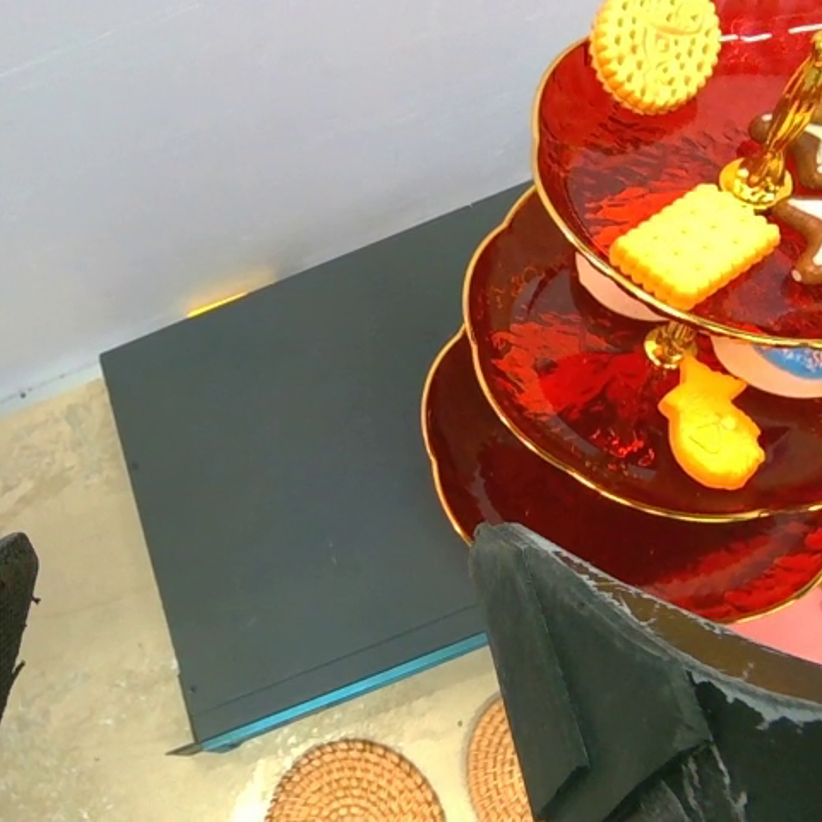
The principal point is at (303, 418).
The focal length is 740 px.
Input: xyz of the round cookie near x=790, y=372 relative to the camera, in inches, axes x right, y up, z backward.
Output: (8.1, 0.8, -12.2)
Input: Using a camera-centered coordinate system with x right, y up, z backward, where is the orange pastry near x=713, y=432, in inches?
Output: (6.9, -0.2, -12.3)
